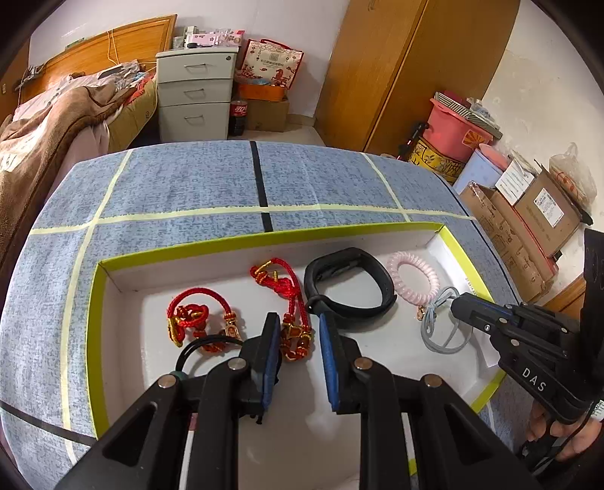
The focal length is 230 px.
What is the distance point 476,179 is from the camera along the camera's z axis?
2.290 ft

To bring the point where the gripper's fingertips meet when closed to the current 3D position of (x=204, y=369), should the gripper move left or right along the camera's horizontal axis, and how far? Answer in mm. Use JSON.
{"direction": "left", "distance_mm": 51}

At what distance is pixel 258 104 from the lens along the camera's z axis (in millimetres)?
1156

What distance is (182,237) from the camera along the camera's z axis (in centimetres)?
15.5

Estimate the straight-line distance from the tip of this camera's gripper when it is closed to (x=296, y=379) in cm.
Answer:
3.5

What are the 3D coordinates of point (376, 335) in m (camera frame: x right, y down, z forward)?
(0.052, 0.050, 0.142)

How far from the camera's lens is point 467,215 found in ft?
0.950

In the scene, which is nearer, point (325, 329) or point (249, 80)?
point (325, 329)

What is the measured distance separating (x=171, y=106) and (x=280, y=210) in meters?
1.143

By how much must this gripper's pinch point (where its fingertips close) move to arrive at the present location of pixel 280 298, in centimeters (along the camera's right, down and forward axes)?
(-1.1, -1.0, 1.3)

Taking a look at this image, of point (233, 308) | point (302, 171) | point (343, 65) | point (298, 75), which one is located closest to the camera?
point (233, 308)

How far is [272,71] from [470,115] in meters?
1.097

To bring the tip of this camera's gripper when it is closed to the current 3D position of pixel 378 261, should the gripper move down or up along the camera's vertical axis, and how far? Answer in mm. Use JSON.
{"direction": "up", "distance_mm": 33}

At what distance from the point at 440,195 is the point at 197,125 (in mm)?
1180

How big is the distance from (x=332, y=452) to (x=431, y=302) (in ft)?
0.431

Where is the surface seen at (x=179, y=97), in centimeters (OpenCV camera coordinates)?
(-57.7, -78.6, 81.3)

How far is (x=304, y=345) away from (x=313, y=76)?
5.620ft

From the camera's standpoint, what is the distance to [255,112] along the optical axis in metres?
1.200

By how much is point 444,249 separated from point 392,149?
0.956m

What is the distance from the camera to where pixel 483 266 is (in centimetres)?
22.4

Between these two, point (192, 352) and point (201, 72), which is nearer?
point (192, 352)

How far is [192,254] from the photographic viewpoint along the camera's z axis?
0.121 m

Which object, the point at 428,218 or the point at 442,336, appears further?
the point at 428,218

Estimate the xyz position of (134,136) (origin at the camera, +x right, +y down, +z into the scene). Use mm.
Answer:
(-686, -517, 692)

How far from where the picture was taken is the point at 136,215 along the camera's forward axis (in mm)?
156

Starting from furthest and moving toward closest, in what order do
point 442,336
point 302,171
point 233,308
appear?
point 302,171, point 442,336, point 233,308

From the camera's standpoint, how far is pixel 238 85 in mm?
1026
